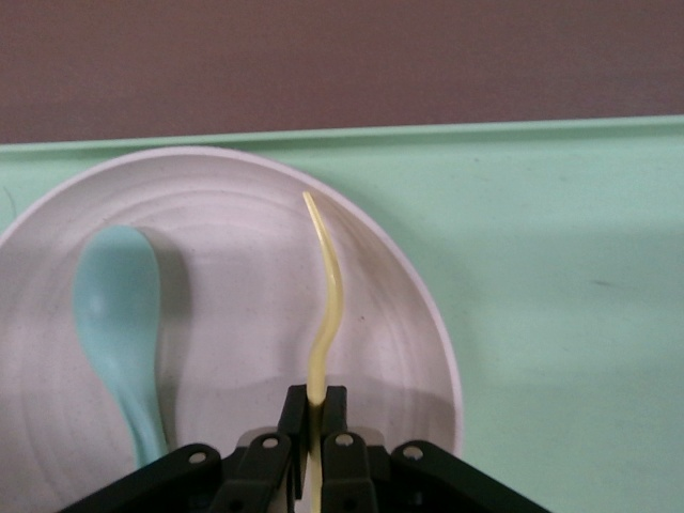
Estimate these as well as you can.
How far are the fork near (335,304) and the spot at (227,420) from each other?

2.8 inches.

What distance is the fork near (335,304) from the camera at?

6.5 inches.

Estimate how far from the lens the spot at (227,420) is.

7.0 inches.

I want to know how far the spot at (522,433) is from the camera.

6.7 inches.

What's the camera's distance to the spot at (525,426)?

6.7 inches.

Please tell me the depth of the spot at (49,216) as seen from the camera.

6.3 inches.

For this image, determine the depth of the spot at (549,24).

6.3 inches.

How far away does the spot at (104,117) sit from the point where this was shot?

7.0 inches.

